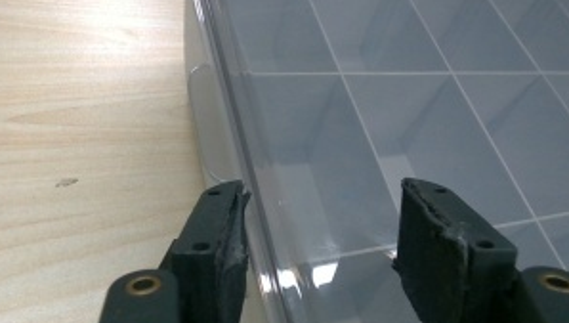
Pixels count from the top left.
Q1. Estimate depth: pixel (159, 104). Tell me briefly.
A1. 22.0 centimeters or so.

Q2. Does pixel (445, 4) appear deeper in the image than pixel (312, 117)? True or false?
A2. True.

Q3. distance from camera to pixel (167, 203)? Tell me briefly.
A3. It's roughly 19.0 centimeters from the lens.

